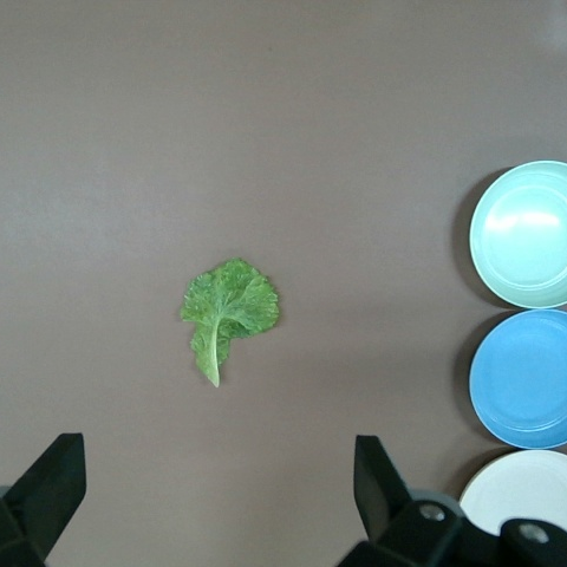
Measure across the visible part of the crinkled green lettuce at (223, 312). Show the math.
Real span ≈ 14.2 cm
Edge pixels: (191, 347), (260, 273)
Span in the image = √((260 − 191)² + (347 − 273)²) = 101 px
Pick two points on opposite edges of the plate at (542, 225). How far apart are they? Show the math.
Real span ≈ 19.7 cm
Edge pixels: (542, 161), (542, 307)
Span in the image = 307 − 161 = 146 px
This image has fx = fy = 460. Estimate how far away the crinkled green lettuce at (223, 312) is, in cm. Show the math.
Distance from the camera = focal length × real span ÷ span in the image = 460 × 14.2 ÷ 101 = 64.7 cm
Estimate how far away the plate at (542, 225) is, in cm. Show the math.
Distance from the camera = focal length × real span ÷ span in the image = 460 × 19.7 ÷ 146 = 62.1 cm
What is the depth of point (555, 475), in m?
0.650
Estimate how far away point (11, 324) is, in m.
0.636
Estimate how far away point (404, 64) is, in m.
0.618
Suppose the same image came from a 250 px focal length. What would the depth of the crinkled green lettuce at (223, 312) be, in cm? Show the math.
Distance from the camera = focal length × real span ÷ span in the image = 250 × 14.2 ÷ 101 = 35.1 cm
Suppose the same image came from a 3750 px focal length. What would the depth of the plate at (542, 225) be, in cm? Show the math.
Distance from the camera = focal length × real span ÷ span in the image = 3750 × 19.7 ÷ 146 = 506.0 cm
